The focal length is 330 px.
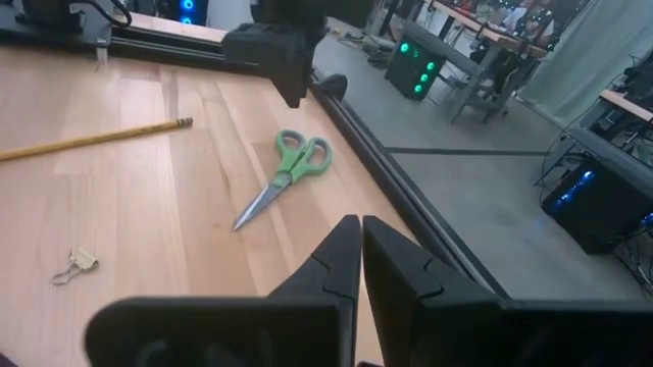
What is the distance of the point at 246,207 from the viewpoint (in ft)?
1.059

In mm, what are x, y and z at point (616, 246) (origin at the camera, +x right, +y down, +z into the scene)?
(1972, 454, 2235)

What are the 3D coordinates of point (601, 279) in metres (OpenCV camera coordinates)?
(1.633, 0.596, 1.952)

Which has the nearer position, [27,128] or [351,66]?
[27,128]

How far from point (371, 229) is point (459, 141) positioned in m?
2.950

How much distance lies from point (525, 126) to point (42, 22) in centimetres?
420.6

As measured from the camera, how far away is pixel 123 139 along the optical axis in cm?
33.9

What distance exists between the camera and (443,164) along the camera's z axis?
2.387 m

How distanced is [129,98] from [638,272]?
2922 mm

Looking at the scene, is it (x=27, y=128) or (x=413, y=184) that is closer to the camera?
(x=27, y=128)

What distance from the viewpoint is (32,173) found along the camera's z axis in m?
0.271

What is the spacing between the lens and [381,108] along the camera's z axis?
110.23 inches

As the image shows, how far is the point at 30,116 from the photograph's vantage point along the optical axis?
1.046ft

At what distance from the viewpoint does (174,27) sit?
0.589 meters

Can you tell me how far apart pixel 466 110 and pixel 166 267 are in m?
3.619

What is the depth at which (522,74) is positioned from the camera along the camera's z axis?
3.049 m

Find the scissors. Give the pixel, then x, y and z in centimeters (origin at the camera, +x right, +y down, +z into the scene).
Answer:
(286, 174), at (-4.5, -0.5, 37.7)

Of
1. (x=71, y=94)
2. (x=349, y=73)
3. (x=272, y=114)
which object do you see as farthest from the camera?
(x=349, y=73)
